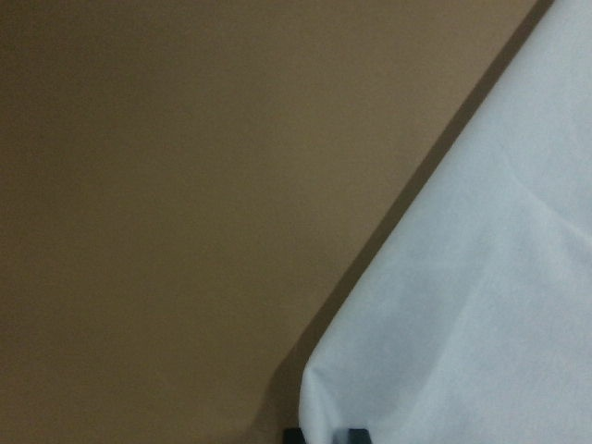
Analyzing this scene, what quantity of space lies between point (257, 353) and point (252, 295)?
0.022m

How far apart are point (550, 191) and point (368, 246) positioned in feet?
0.266

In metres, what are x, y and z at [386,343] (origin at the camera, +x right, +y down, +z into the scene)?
(0.035, 0.046, 0.166)

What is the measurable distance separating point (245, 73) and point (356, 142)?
51 mm

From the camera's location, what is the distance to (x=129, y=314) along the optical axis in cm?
15.9

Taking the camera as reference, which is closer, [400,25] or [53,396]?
[53,396]

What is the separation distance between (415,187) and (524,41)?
0.260 feet

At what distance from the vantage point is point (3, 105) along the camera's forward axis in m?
0.158

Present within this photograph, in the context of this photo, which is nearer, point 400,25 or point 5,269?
point 5,269

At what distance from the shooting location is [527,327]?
0.576 feet

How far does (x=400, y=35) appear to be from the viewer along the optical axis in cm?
17.6

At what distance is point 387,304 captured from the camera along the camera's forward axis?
0.549 ft

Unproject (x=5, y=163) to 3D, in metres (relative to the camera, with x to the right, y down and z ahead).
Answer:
(-0.107, -0.022, 0.157)

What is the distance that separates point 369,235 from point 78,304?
11.2cm

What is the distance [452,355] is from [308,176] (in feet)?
0.298

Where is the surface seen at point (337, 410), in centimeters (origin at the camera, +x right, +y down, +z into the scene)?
(1.5, 6.9, 16.0)

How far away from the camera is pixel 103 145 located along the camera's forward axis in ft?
0.529

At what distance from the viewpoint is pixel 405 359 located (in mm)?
166

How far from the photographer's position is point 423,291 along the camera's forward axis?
0.556ft

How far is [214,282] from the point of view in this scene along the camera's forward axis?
0.535 ft
